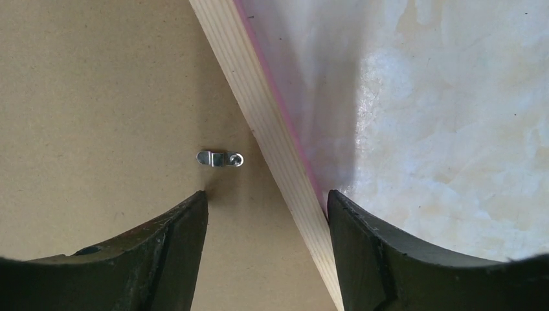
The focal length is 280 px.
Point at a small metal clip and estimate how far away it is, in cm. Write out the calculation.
Pixel: (208, 158)
Opposite edges: (196, 158), (242, 160)
Span in pixels = √((242 − 196)² + (160 − 158)²) = 46 px
True span ≈ 2.4 cm
Depth = focal length × true span / span in pixels = 280 × 2.4 / 46 = 14.6 cm
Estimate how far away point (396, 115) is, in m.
0.14
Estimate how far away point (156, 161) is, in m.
0.15
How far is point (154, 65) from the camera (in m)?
0.13
